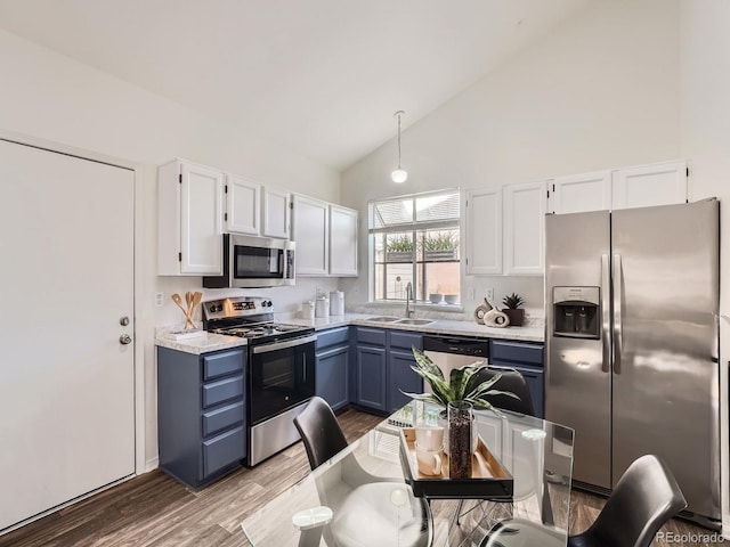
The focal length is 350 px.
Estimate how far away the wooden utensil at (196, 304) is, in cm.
284.4
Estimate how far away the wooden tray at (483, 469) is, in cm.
122.7
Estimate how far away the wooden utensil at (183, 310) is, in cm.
278.4
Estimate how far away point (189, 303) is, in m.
2.801
